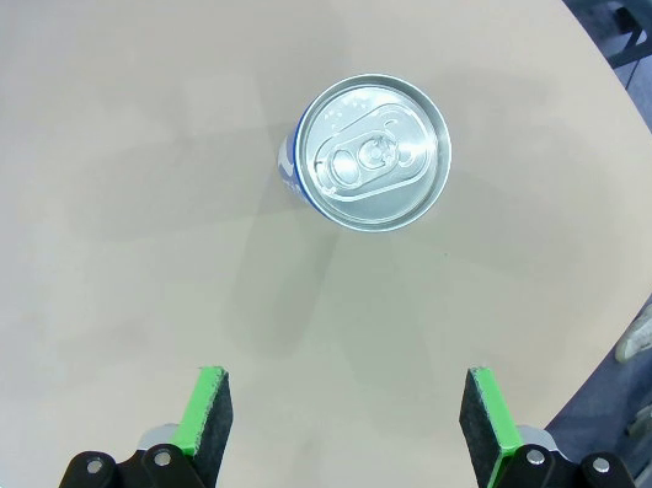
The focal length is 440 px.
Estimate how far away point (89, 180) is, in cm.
23.4
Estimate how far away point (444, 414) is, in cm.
32.5
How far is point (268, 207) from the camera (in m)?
0.263
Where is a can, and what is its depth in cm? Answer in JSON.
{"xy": [364, 157], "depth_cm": 13.9}
